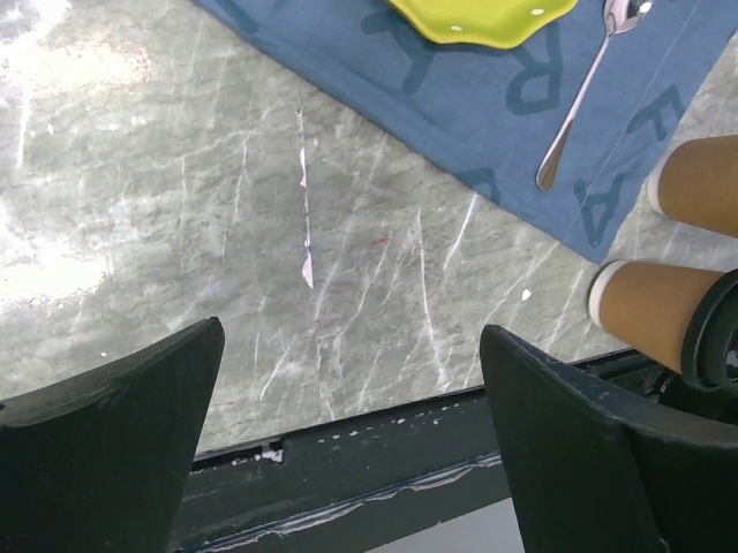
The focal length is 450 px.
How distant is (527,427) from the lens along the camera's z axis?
0.348 ft

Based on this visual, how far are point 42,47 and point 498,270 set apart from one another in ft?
0.993

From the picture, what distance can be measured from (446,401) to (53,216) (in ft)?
0.959

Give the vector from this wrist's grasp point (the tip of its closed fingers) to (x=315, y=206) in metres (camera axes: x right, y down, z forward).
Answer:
(-0.026, -0.062, 0.128)

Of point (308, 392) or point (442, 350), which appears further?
point (442, 350)

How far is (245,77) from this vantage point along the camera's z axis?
243 millimetres

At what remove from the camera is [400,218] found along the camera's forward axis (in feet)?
0.986

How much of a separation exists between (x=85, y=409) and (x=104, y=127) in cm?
19.7

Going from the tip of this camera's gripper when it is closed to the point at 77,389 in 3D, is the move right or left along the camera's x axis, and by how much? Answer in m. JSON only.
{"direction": "left", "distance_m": 0.050}

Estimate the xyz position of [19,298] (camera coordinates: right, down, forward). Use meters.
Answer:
(-0.183, 0.010, 0.235)

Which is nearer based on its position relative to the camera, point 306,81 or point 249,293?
point 306,81

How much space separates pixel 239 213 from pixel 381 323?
0.401 feet

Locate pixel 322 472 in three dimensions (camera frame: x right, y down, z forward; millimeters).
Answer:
(-34, 144, 334)

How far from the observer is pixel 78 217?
234 millimetres

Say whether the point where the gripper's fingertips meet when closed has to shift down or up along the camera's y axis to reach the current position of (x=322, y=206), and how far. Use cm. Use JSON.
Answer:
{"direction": "up", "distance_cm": 6.3}

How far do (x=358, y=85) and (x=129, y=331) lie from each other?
19.4 centimetres

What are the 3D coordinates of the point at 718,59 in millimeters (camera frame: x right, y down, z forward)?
(285, -179, 363)

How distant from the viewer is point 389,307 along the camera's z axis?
31.7 cm

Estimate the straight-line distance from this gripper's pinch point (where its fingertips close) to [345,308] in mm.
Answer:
156

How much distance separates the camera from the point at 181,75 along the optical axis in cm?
23.2

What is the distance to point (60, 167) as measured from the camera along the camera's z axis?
0.225m

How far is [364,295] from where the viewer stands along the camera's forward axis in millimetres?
307

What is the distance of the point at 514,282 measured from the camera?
0.351 metres

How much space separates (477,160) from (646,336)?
186mm

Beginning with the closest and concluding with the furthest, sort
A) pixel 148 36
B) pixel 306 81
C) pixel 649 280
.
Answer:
pixel 148 36 → pixel 306 81 → pixel 649 280

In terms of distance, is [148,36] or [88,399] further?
[148,36]

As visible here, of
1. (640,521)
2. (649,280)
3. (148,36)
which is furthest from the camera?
(649,280)
